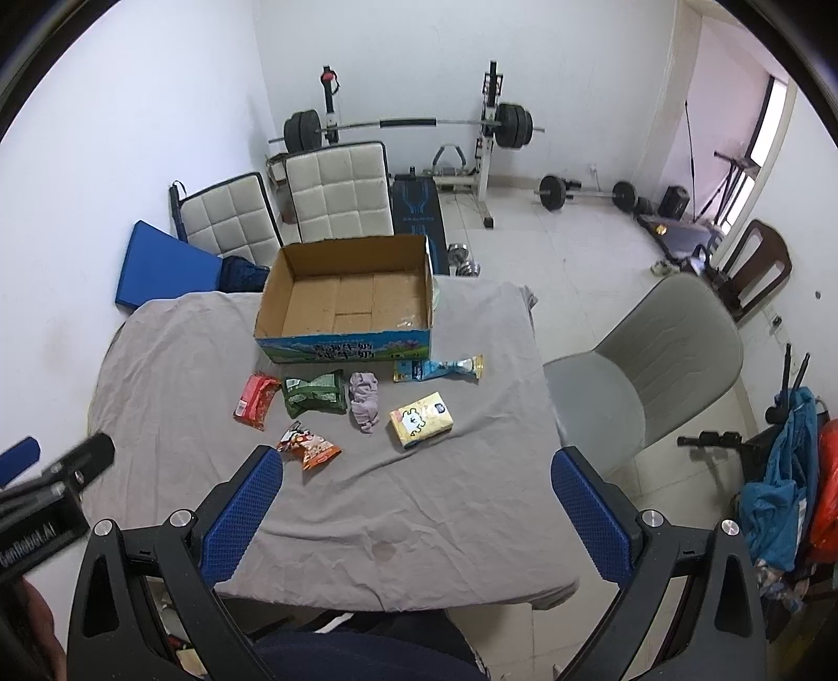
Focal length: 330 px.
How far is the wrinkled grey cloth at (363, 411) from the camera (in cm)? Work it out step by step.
True size ≈ 11.7 cm
Edge pixels: (362, 372), (365, 433)
Size in pixels = √((365 − 362)² + (433 − 372)²) = 61 px
Depth = focal length × true size ÷ size in pixels = 330 × 11.7 ÷ 61 = 63.3 cm
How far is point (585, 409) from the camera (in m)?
0.878
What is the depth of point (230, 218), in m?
1.062
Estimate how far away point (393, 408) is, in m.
0.599
